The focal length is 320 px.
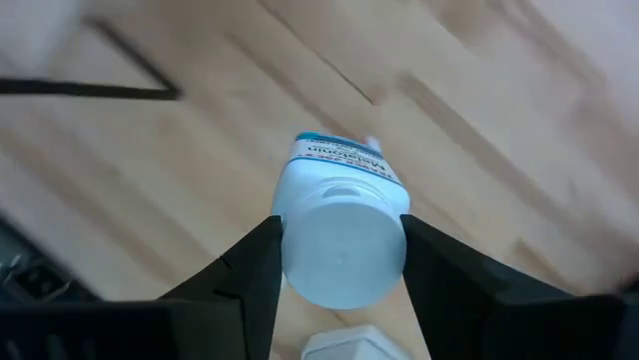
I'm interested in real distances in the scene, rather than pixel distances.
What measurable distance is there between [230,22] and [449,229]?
278 millimetres

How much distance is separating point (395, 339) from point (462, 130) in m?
0.216

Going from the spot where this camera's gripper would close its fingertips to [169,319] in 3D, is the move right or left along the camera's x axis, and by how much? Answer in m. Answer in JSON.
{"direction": "left", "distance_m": 0.026}

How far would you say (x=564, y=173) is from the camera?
27.7 cm

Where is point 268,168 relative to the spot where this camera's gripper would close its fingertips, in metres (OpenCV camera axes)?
(-0.057, -0.027, 0.205)

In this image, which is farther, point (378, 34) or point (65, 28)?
point (65, 28)

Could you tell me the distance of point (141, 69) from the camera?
1.033 ft

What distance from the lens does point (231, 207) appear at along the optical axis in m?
0.327

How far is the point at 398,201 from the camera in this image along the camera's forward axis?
11.3 centimetres

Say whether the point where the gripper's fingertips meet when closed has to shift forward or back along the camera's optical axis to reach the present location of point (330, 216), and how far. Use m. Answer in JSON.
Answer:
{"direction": "back", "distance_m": 0.019}

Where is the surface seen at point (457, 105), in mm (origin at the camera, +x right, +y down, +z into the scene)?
(123, -62, 281)

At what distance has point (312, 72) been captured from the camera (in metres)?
0.292

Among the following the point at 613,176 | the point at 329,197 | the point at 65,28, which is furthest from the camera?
the point at 65,28

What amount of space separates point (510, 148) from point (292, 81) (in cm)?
20.2

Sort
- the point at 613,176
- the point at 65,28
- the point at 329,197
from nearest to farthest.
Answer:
the point at 329,197
the point at 613,176
the point at 65,28

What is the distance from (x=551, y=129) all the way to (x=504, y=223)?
0.090 meters

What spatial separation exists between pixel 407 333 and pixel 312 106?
24.4 centimetres

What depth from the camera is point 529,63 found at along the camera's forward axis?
0.876 ft

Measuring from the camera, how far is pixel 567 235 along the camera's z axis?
0.938ft

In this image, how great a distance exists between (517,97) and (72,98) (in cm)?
42.8

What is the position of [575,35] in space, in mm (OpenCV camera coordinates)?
(209, -114, 258)

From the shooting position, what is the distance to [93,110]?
331 mm

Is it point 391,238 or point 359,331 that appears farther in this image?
point 359,331

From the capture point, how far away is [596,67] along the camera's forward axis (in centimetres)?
26.0

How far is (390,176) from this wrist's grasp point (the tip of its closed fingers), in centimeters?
2.9

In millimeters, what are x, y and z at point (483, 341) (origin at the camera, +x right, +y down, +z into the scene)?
(33, 32, 63)
